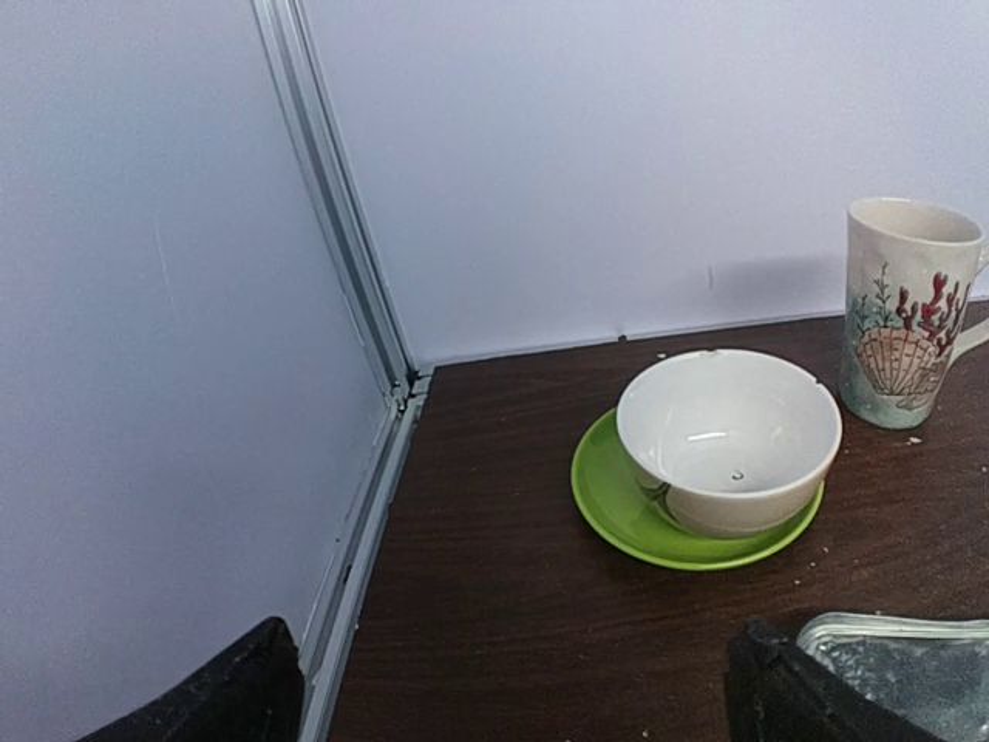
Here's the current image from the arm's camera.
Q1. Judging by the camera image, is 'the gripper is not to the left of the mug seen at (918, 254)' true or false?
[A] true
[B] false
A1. B

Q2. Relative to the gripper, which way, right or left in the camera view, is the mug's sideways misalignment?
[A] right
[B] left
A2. A

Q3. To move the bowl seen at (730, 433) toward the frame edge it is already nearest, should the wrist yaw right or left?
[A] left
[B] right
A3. A

